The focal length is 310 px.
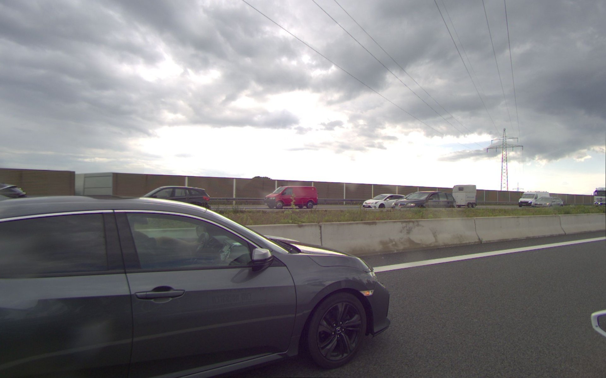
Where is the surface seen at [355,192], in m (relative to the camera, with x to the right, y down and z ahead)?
(6.93, 0.21, 42.65)

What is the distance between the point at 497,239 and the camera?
10212mm

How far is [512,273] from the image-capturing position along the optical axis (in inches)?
232

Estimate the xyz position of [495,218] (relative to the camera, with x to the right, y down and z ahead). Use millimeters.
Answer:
(6697, 919, 10933)

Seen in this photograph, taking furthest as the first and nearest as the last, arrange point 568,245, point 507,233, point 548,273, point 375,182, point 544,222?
point 375,182
point 544,222
point 507,233
point 568,245
point 548,273

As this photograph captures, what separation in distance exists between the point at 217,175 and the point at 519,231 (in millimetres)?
27865

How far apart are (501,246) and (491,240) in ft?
3.71

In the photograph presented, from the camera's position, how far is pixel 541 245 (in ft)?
30.8

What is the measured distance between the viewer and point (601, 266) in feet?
21.6

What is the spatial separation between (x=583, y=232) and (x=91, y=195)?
1257 inches

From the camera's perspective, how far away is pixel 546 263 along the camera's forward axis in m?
6.90

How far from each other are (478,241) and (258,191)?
27946 mm

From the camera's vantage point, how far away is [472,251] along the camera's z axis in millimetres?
8027

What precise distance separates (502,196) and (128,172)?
67.8 m

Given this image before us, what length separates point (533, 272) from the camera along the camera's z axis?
6.04 metres

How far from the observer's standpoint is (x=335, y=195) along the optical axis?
40872 millimetres

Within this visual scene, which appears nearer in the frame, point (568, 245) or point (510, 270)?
point (510, 270)

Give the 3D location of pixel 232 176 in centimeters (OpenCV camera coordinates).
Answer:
(-800, -151, 3407)

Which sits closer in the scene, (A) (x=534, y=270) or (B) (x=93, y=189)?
(A) (x=534, y=270)

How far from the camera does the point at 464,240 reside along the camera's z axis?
31.8ft

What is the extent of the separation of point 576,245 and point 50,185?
112 ft

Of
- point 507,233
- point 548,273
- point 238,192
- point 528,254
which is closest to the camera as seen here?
point 548,273

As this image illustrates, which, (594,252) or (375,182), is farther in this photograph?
(375,182)
